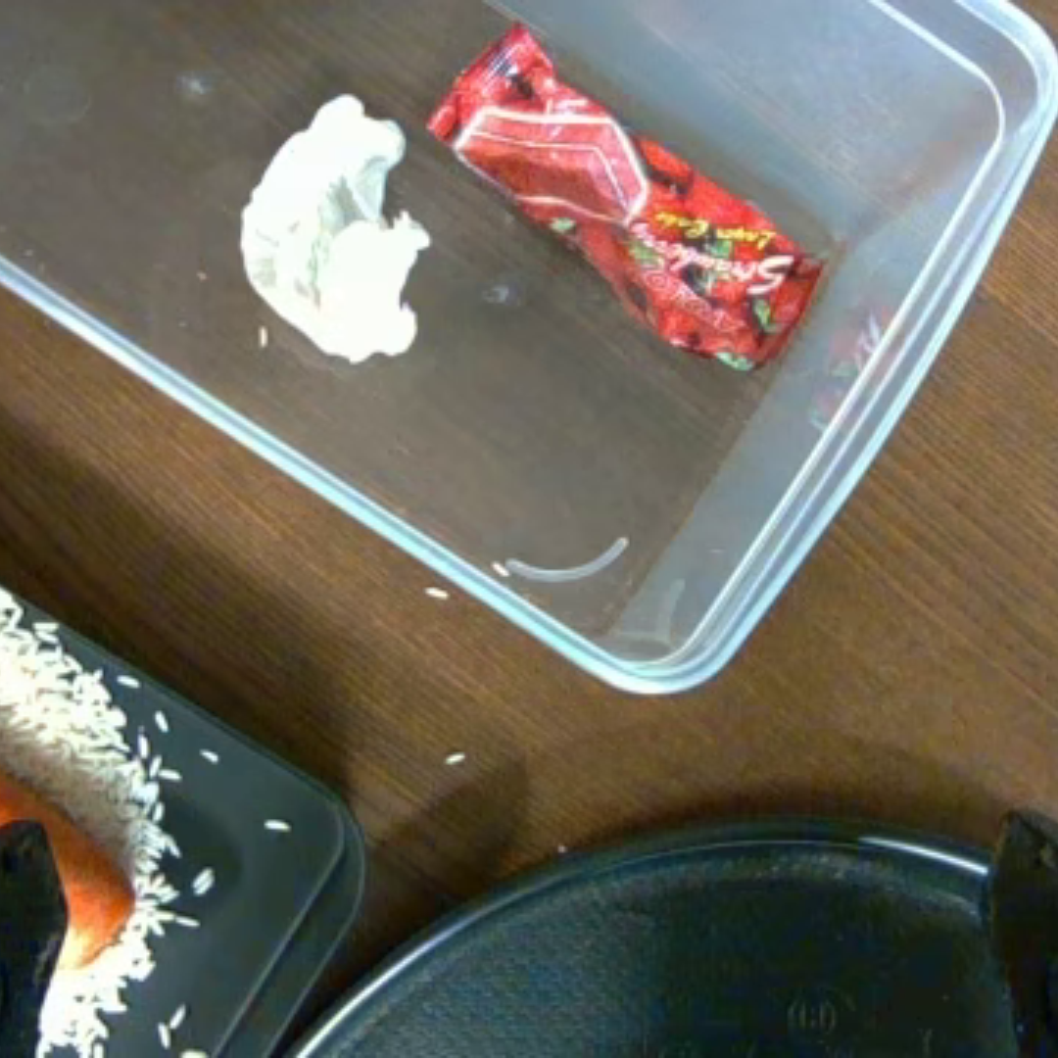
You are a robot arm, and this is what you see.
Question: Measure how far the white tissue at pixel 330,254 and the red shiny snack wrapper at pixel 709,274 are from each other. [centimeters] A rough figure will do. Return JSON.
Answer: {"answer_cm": 12}

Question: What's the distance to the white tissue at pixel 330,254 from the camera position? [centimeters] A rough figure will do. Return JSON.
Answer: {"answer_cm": 27}

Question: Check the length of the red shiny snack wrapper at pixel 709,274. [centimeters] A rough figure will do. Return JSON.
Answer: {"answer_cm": 13}

